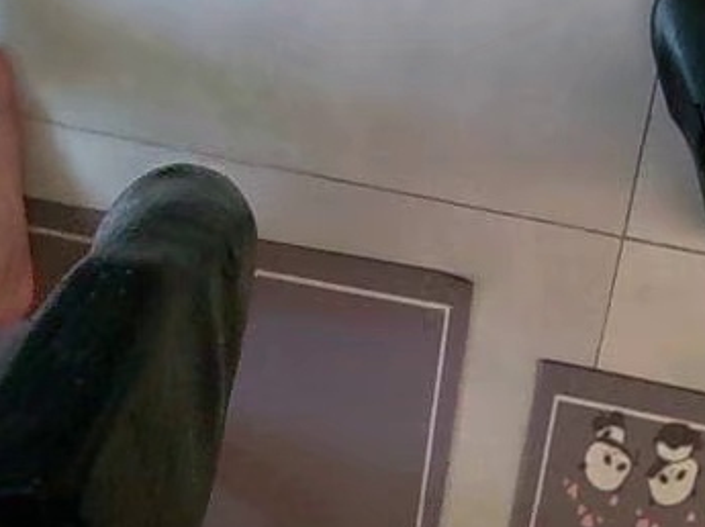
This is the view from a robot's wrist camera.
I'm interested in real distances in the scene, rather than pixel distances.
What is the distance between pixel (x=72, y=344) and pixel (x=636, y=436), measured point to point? 654 mm
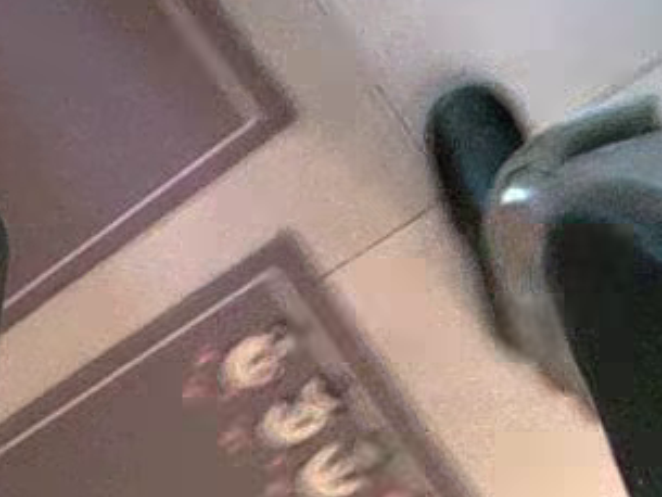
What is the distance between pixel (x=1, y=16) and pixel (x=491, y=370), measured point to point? 456 mm
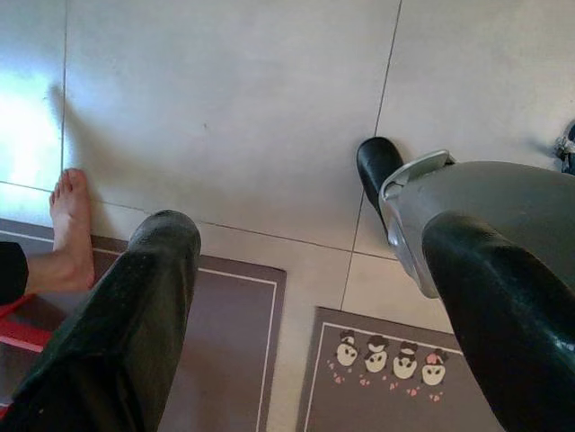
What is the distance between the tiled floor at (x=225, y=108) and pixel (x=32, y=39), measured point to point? 379 mm
